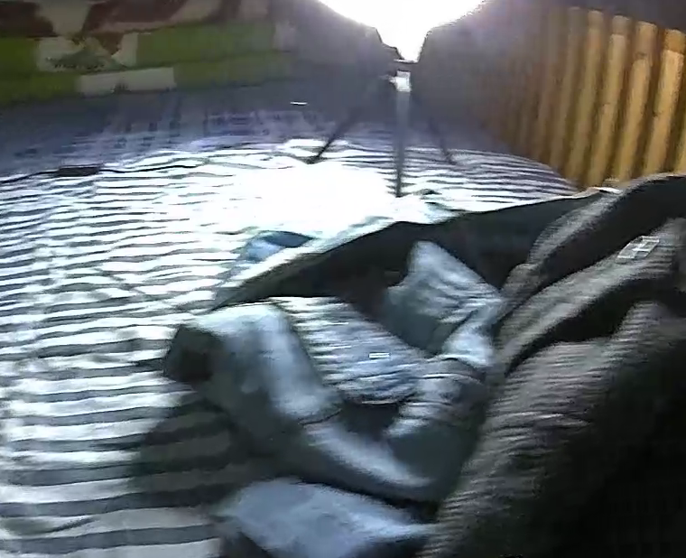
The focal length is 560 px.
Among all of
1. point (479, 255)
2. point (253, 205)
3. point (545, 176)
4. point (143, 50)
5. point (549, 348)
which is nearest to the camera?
point (549, 348)

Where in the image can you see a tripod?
(402, 106)

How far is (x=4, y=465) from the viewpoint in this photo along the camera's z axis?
0.796 ft

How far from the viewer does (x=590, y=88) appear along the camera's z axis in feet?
2.285

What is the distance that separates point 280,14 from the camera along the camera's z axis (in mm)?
1351

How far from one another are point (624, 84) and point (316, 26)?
971 millimetres

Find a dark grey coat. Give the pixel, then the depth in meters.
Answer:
[627,389], 0.162 meters

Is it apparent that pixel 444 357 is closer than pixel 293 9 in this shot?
Yes

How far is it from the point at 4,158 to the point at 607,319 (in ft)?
2.762

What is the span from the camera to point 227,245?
0.476 meters

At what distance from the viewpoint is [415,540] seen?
21.2 cm

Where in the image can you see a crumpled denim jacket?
(330, 396)

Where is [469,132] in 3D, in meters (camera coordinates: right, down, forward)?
(0.220, -0.254, 0.917)

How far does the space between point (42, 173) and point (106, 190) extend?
0.486 ft

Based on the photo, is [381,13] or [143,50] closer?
[381,13]

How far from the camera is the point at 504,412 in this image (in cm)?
20.5

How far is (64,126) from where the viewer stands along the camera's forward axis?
2.901 feet

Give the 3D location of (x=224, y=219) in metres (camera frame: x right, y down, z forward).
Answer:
(-0.110, -0.058, 0.521)

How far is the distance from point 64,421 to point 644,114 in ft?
2.255

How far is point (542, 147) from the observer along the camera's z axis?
0.834m
